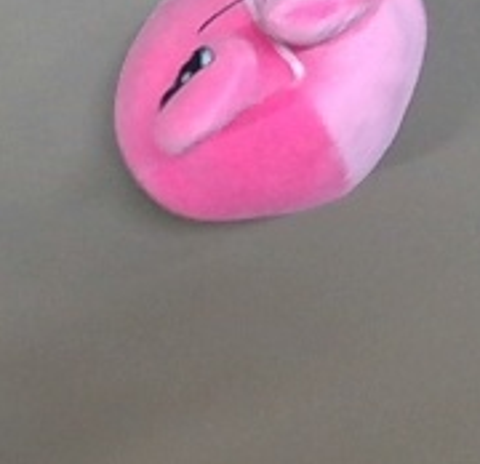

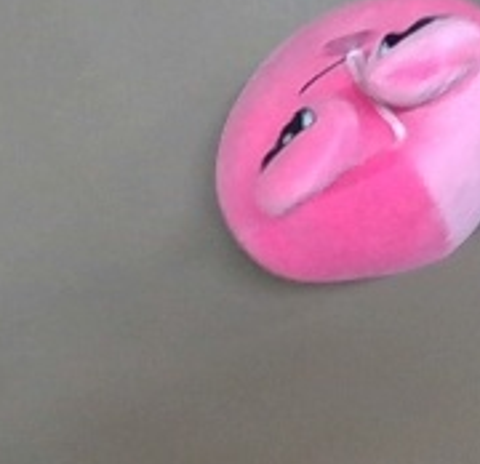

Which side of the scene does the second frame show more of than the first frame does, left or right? left
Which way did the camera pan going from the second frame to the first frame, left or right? right
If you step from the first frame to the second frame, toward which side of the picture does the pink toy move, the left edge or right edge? right edge
